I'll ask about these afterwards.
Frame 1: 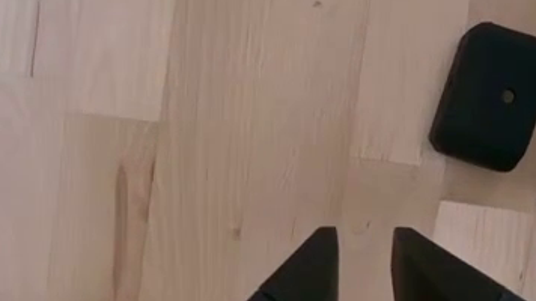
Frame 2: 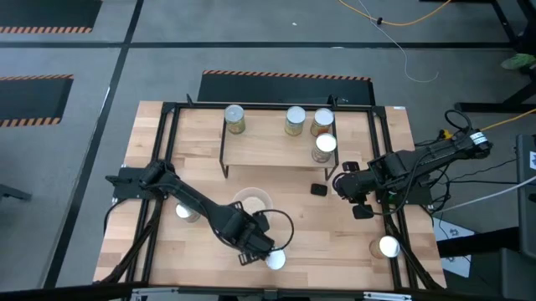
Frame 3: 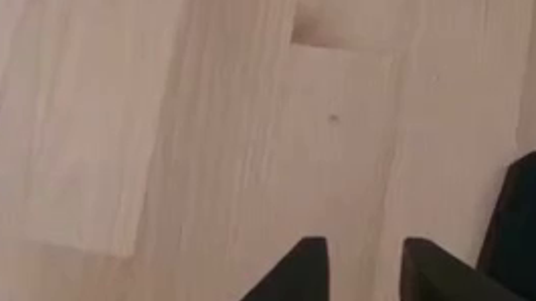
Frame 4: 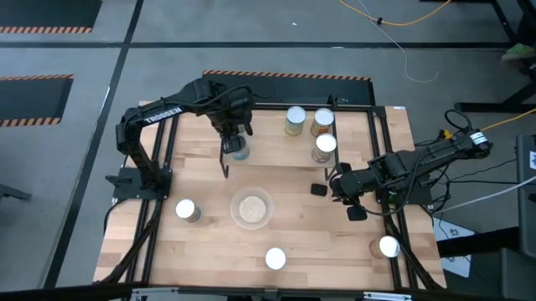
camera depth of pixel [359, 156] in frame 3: 25.8 cm.
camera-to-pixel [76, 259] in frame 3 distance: 26.3 cm.
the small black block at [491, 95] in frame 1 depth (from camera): 20.5 cm.
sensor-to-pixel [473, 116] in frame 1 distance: 20.6 cm.
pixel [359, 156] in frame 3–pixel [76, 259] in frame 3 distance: 12.1 cm.
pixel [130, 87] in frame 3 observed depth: 27.2 cm.
